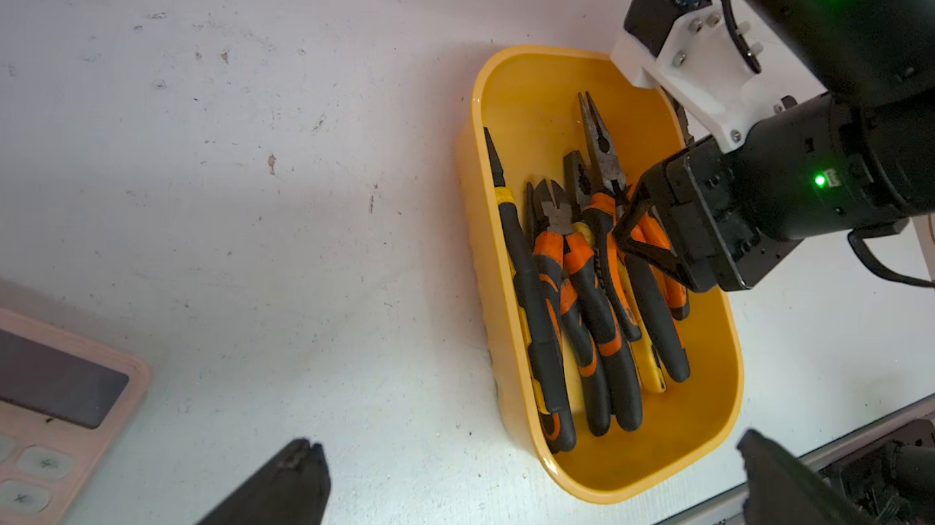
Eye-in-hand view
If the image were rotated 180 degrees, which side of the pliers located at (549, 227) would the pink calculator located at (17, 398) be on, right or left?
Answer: Right.
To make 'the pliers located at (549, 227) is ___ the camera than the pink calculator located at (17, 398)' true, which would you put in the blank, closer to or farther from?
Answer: Farther from.
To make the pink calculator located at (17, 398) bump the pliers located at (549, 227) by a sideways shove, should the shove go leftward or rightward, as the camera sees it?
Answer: Rightward.
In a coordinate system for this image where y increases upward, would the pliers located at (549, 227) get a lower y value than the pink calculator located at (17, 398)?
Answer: No.
